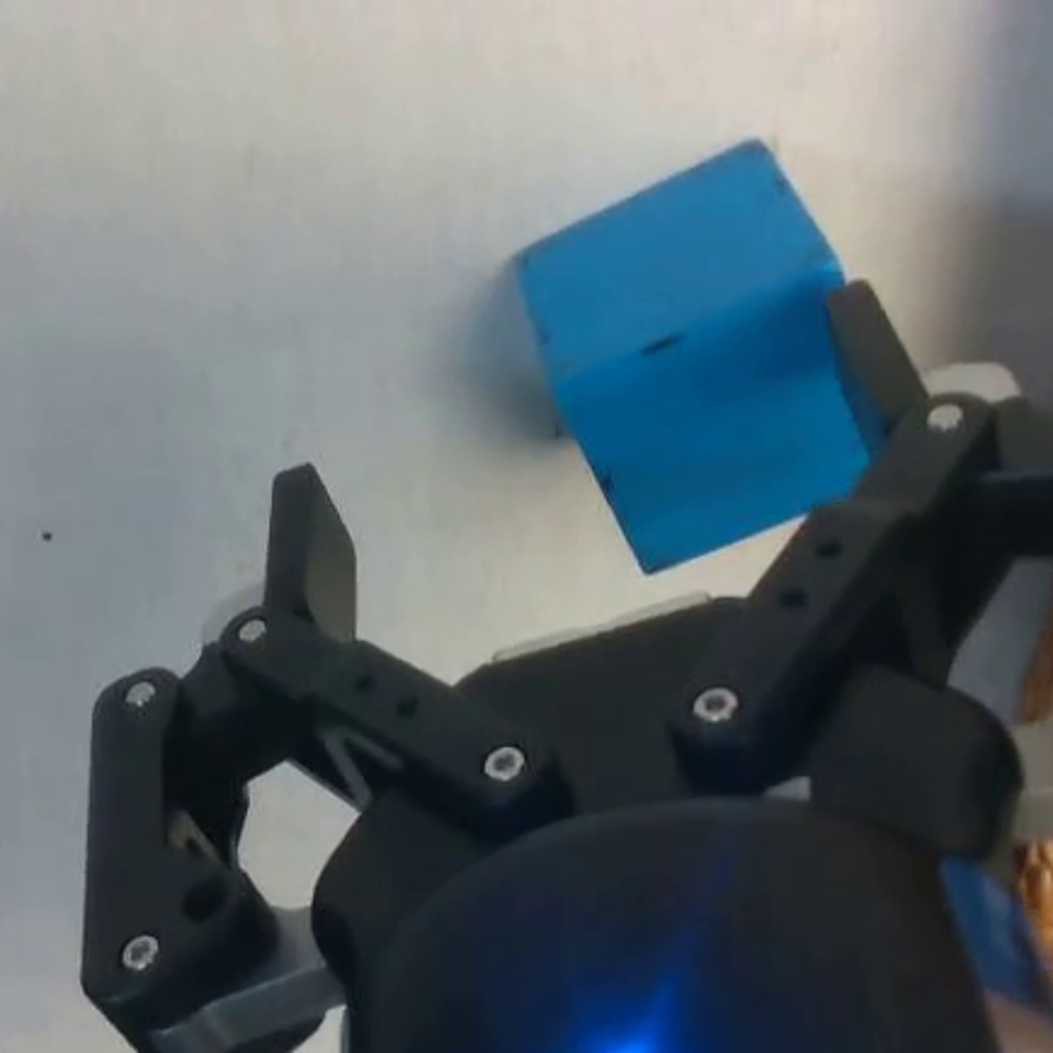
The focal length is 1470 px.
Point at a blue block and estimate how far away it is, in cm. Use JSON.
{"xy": [673, 304], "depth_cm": 24.9}
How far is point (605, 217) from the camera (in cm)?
27.7
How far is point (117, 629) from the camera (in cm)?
34.7
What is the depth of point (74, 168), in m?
0.27
